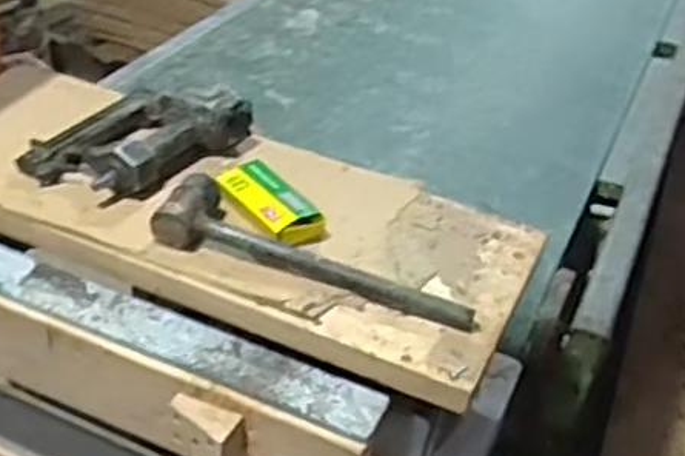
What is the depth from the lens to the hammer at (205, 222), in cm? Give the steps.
Edge pixels: (152, 217), (473, 310)
True size across the line of sight: about 33.7 cm
Size in pixels = sqrt((473 - 152)^2 + (310 - 217)^2) = 334 px
Focal length: about 880 px
Depth = focal length * true size / size in pixels = 880 * 33.7 / 334 = 88.8 cm
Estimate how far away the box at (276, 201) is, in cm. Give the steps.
Edge pixels: (228, 167), (316, 241)
True size across the line of sight: about 12.4 cm
Size in pixels = sqrt((316 - 228)^2 + (241 - 167)^2) = 115 px
Depth = focal length * true size / size in pixels = 880 * 12.4 / 115 = 94.9 cm
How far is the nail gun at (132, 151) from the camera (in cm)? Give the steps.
Edge pixels: (42, 185), (233, 93)
True size across the line of sight: about 24.4 cm
Size in pixels = sqrt((233 - 42)^2 + (185 - 93)^2) = 212 px
Depth = focal length * true size / size in pixels = 880 * 24.4 / 212 = 101.3 cm
